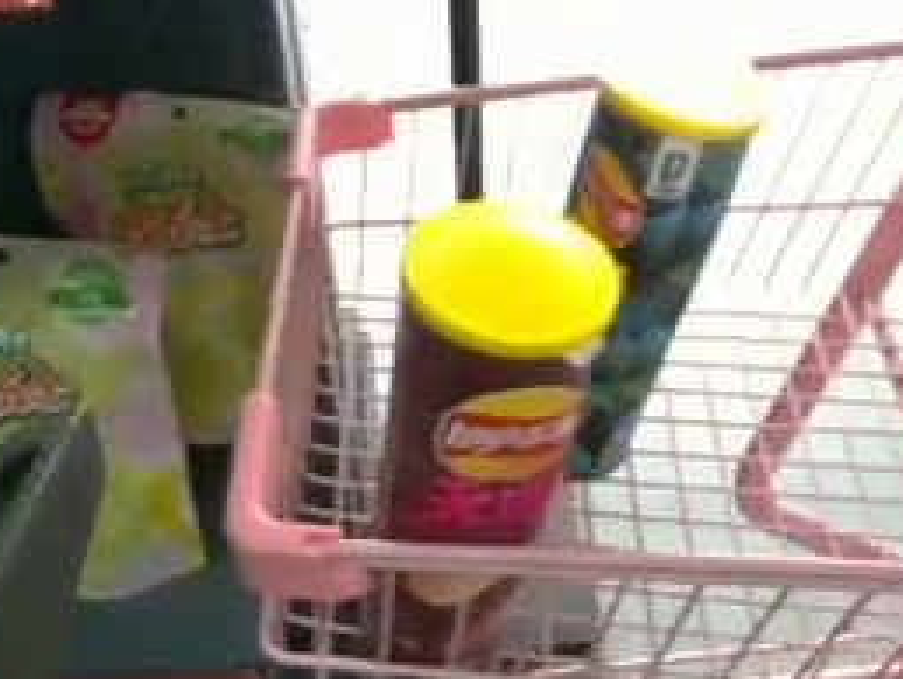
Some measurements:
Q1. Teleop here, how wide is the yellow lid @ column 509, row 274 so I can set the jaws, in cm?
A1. ~6.6cm

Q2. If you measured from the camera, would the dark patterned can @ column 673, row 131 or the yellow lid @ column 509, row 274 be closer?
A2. the yellow lid

